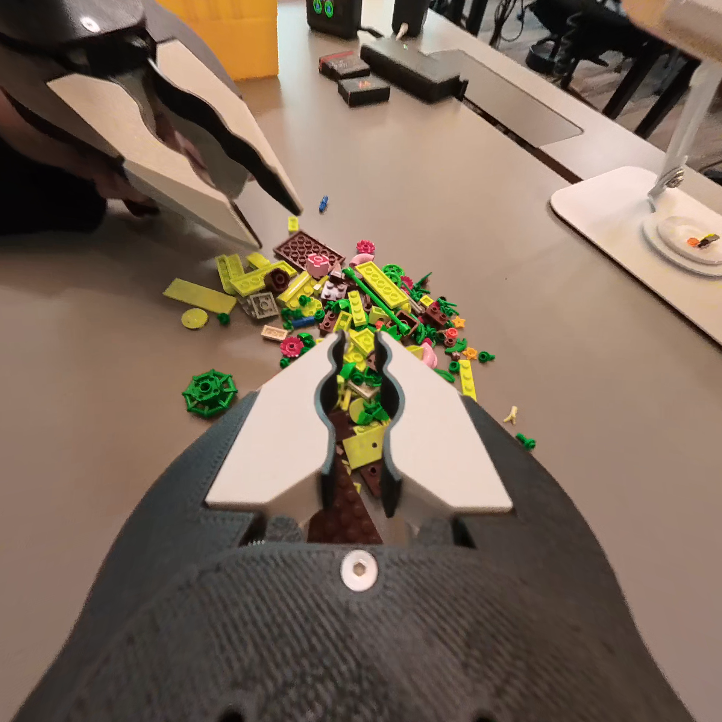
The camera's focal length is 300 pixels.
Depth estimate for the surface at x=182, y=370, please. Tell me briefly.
Approximately 188 mm.
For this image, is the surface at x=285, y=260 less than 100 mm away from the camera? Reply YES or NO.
NO
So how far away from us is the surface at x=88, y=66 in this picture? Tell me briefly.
Roughly 140 mm from the viewpoint.
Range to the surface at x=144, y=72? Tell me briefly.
Approximately 163 mm.
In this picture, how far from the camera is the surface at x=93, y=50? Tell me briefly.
Roughly 142 mm.
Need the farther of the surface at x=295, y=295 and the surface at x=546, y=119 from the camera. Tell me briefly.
the surface at x=546, y=119
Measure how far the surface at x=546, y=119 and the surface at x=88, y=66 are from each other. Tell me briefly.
Estimated: 482 mm.
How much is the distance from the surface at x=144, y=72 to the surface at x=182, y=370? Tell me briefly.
164 mm
